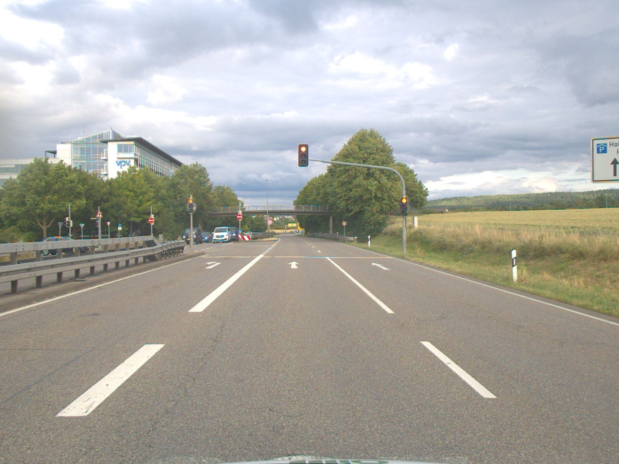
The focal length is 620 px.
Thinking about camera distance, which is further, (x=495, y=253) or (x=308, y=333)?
(x=495, y=253)

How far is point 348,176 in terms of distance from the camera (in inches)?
3006

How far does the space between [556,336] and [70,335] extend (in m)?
7.03

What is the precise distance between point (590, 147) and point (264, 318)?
8.84 meters

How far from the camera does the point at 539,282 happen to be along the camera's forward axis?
18.2 m

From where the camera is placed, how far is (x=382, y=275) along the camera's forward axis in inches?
816

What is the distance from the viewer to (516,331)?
31.1ft

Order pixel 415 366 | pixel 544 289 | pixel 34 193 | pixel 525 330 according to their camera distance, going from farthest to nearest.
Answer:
1. pixel 34 193
2. pixel 544 289
3. pixel 525 330
4. pixel 415 366

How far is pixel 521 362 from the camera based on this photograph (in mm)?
7323

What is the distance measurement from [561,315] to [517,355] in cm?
424

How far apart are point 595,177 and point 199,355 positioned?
10870 millimetres

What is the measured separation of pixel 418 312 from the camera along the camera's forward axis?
1171 cm

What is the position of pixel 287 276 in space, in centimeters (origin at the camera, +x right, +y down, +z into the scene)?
(-71, 136, 2000)

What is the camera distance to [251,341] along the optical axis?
849cm

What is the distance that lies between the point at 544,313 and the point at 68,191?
73666mm

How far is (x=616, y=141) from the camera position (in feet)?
46.7

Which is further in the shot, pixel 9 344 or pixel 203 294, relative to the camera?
pixel 203 294

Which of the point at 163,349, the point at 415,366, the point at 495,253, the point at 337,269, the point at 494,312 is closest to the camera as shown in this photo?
the point at 415,366

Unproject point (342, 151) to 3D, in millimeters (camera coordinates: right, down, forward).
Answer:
(4098, -9463, 77265)

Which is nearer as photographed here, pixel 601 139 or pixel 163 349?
pixel 163 349

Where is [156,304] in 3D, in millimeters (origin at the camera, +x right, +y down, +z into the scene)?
(-3070, 1390, 12525)

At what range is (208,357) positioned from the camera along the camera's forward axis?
7.47 meters

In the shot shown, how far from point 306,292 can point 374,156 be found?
64.1 meters
